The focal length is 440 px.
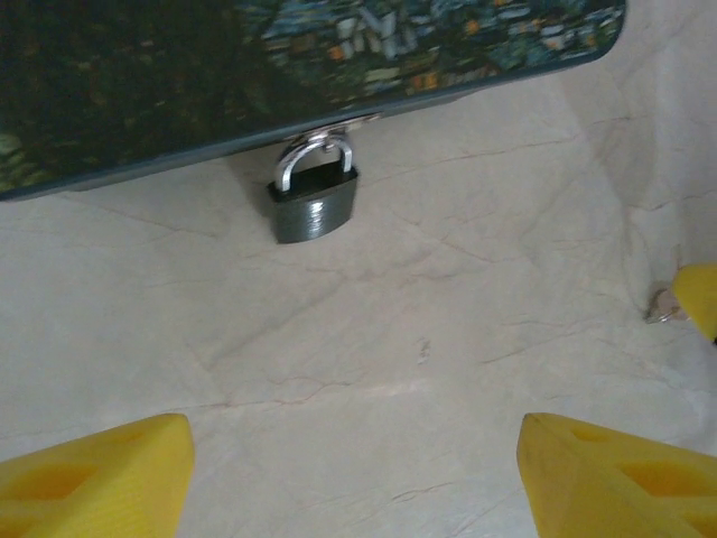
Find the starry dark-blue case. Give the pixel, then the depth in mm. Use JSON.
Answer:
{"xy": [336, 46], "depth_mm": 96}

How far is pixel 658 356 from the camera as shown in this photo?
0.850 feet

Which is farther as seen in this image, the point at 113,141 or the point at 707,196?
the point at 707,196

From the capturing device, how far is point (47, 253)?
5.80 inches

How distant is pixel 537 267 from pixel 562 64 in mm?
120

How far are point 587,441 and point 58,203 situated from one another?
0.164 meters

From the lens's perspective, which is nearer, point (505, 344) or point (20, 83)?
point (20, 83)

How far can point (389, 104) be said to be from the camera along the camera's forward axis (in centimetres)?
10.3

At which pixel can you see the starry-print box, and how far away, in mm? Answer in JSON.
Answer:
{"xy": [225, 66], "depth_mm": 89}

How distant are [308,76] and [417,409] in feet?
0.526

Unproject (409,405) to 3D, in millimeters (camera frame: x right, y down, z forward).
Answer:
(27, 63, 205)

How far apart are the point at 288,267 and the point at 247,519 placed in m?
0.110

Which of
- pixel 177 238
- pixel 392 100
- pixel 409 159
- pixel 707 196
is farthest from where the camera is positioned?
pixel 707 196

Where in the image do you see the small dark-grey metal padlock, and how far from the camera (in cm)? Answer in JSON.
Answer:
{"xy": [315, 205], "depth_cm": 15.0}

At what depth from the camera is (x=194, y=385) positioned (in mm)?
170

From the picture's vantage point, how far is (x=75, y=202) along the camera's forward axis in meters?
0.148

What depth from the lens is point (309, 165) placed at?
17.2 cm

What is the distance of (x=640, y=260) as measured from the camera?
9.51 inches

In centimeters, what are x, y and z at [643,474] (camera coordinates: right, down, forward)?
(4.7, 3.3, 7.0)

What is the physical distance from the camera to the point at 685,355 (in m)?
0.267
